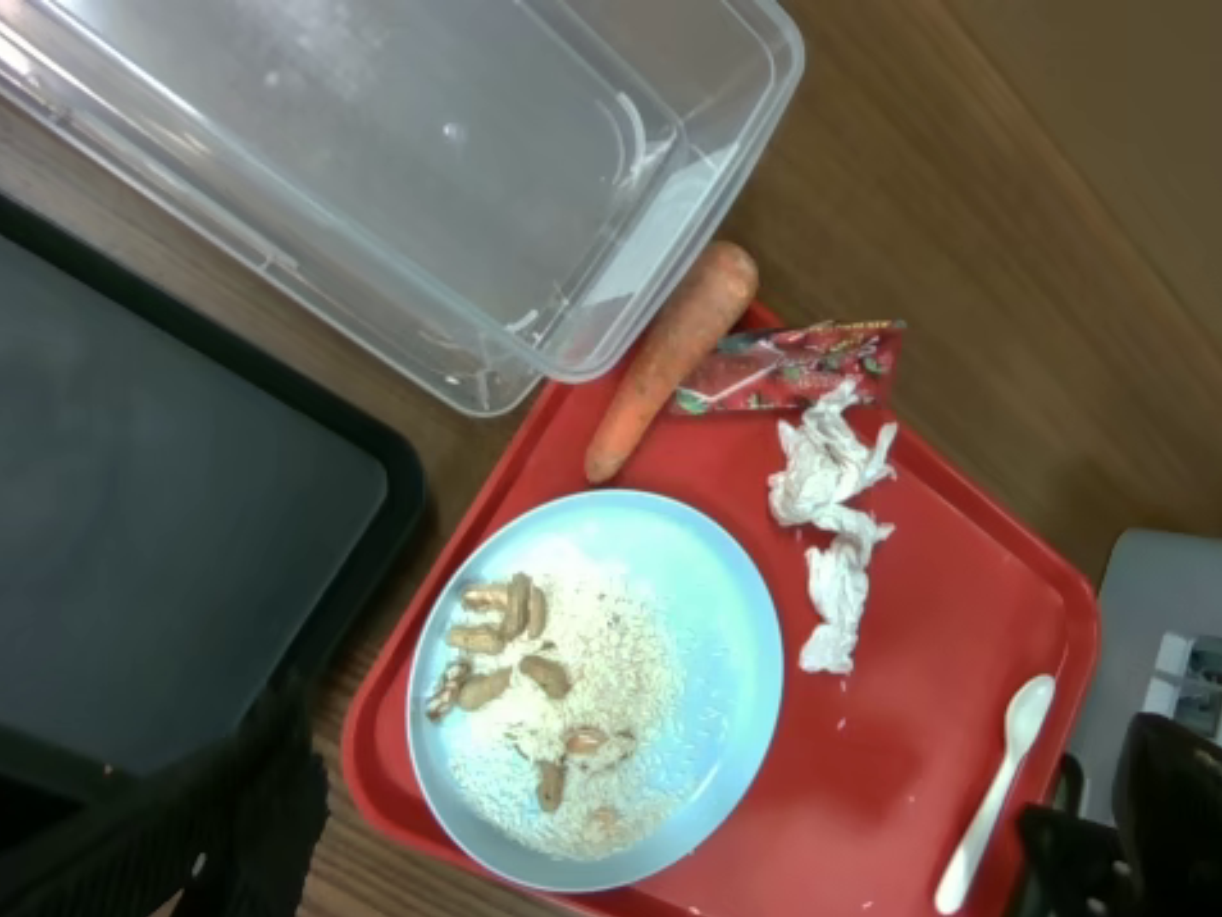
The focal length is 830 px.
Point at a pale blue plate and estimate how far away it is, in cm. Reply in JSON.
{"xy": [641, 534], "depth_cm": 40.6}
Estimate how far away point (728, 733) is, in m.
0.425
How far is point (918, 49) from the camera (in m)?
0.514
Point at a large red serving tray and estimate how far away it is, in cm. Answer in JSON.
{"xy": [833, 843], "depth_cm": 46.5}
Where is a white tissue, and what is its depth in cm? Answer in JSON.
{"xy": [833, 464], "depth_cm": 44.8}
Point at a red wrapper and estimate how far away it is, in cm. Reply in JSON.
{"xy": [772, 370], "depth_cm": 43.6}
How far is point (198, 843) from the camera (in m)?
0.075
